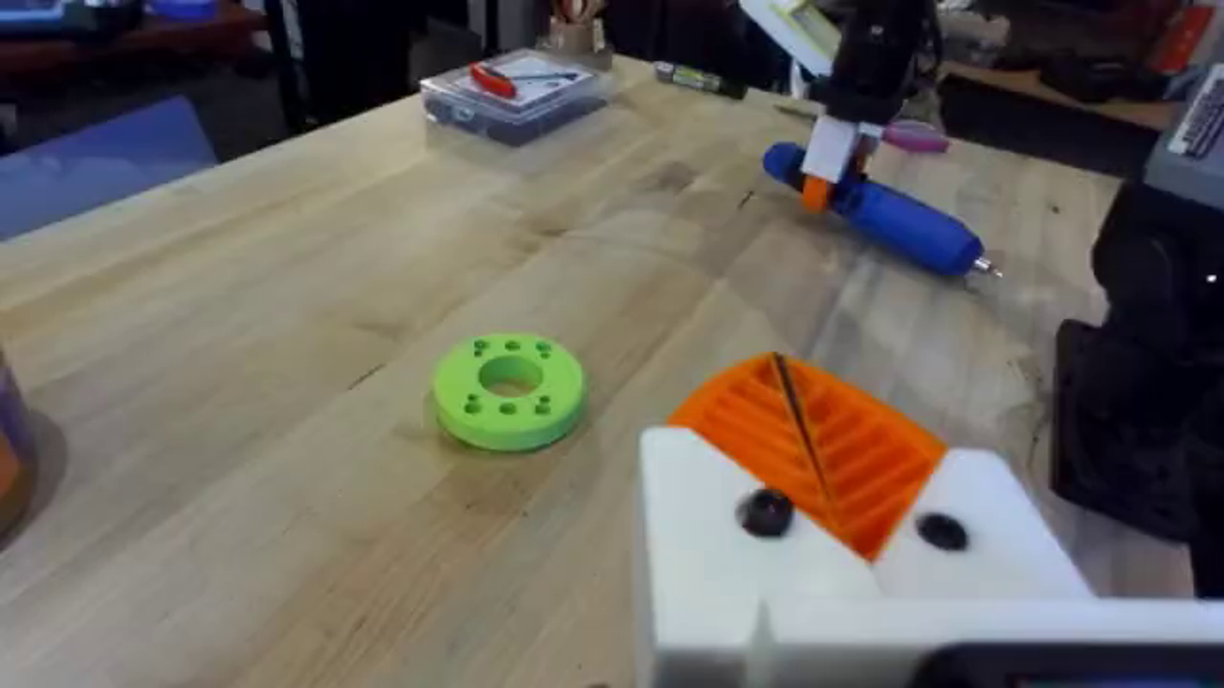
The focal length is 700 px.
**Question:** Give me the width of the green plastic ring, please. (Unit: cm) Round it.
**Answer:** 9 cm.

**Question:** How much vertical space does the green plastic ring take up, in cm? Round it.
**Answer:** 2 cm.

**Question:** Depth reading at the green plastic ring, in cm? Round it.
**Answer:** 42 cm.

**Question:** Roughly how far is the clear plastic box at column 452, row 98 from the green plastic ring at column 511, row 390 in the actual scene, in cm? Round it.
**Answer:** 44 cm.

